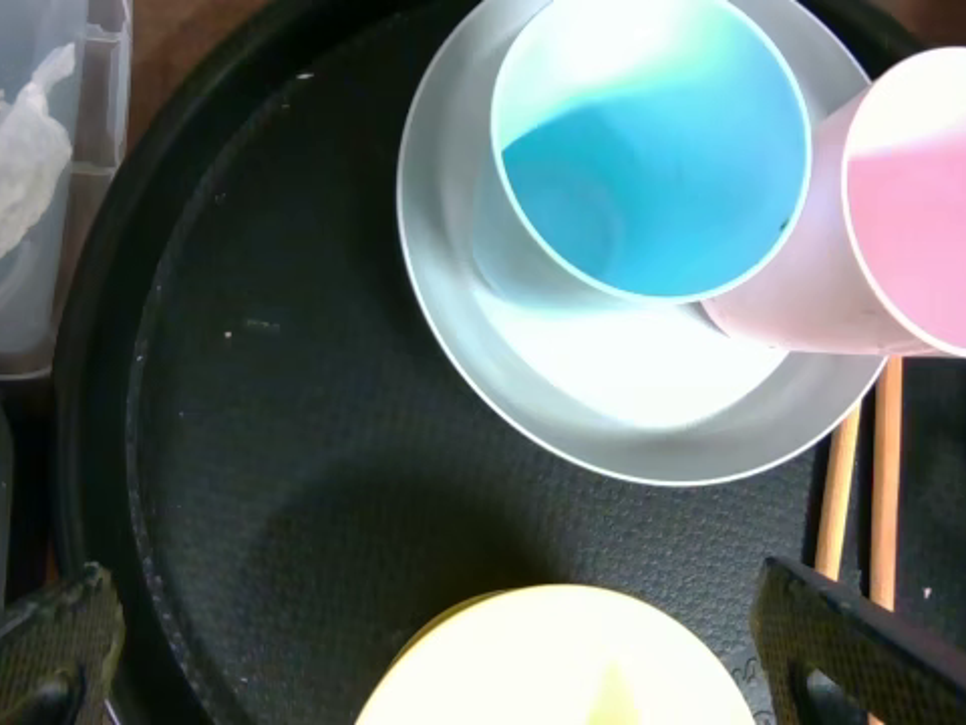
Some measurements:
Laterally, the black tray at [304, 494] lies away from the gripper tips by 2in left.
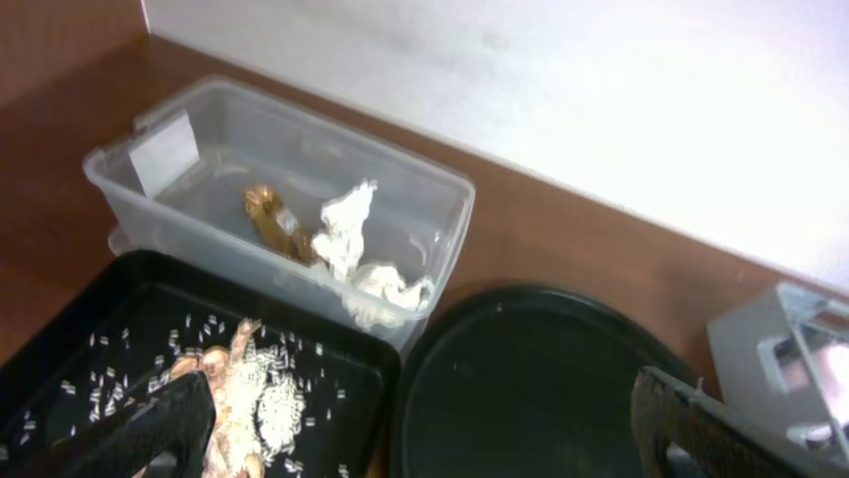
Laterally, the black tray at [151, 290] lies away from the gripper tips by 10in left.
